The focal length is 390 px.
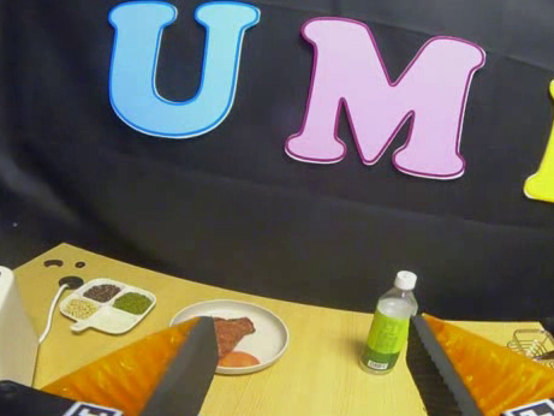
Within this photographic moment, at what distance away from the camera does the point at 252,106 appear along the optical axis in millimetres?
745

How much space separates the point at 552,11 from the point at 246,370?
98.6 centimetres

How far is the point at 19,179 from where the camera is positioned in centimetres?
94.3

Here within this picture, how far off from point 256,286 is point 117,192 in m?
0.404

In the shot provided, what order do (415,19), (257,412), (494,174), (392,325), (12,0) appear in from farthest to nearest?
(12,0), (494,174), (415,19), (392,325), (257,412)

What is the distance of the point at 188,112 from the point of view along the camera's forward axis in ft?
2.530

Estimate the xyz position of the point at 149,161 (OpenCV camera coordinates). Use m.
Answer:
(-0.281, -0.110, 0.829)

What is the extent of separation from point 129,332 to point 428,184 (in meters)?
0.649

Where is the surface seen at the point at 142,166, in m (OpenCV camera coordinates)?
(-0.300, -0.099, 0.836)

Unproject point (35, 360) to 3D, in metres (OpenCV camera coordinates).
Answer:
(-0.385, 0.282, 0.490)

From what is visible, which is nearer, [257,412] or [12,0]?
[257,412]

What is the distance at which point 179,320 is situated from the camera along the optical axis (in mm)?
675

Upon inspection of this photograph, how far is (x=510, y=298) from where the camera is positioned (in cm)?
78.7

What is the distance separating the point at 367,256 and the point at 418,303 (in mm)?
182

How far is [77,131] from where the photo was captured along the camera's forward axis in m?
0.846

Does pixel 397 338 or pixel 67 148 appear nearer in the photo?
pixel 397 338

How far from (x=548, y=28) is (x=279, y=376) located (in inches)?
36.46

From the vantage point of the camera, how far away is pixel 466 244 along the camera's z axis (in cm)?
76.0

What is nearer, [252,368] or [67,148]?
[252,368]

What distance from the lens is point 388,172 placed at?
0.739 m

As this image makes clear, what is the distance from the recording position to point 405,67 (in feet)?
2.211

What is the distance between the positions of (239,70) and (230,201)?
30.6 cm

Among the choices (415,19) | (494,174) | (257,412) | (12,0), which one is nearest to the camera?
(257,412)
